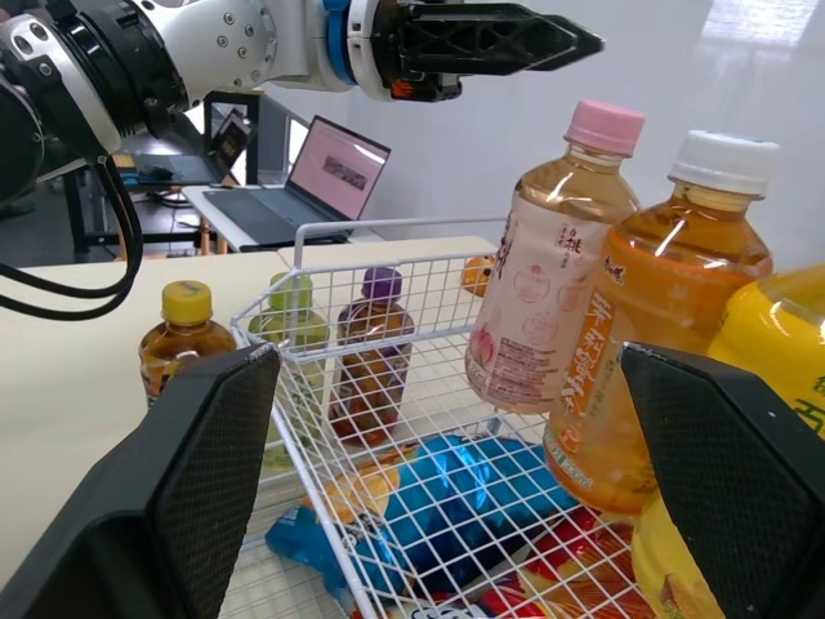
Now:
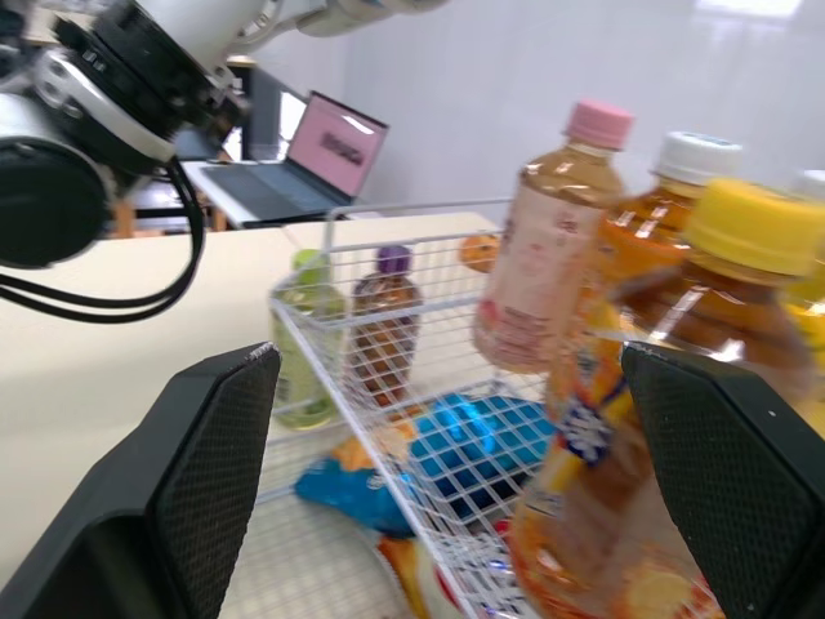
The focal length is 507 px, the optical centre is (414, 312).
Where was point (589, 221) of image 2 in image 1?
[596, 238]
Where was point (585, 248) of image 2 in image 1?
[592, 269]
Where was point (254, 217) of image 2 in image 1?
[252, 241]
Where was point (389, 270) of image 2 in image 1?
[376, 294]
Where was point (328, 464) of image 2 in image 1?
[301, 514]
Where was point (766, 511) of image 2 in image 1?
on the gripper
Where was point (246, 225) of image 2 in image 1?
[244, 249]
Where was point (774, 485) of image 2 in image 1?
on the gripper
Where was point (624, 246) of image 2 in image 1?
[636, 266]
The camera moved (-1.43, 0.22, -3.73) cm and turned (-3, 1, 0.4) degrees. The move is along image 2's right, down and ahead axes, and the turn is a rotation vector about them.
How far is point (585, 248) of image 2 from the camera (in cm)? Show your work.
In image 1: (592, 269)
Lens distortion: small
With the camera's turn undone = (592, 269) rotated by (3, -1, -0.4) degrees = (583, 241)
Shift in y = 241 - 248 = -7 px, too small to triangulate
Estimated depth: about 26.1 cm
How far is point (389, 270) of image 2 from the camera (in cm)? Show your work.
In image 1: (376, 294)
Lens distortion: small
With the camera's turn undone = (376, 294) rotated by (3, -1, -0.4) degrees = (367, 268)
Shift in x = 367 - 389 = -22 px
Pixels from centre = 367 - 414 = -47 px
Depth = (focal length * move right - pixels from centre * move ahead) / shift = (507 * (-1.43) - (-47) * (-3.73)) / (-22) = (-725.01 - 175.31) / (-22) = -900.32 / (-22) = 40.9 cm
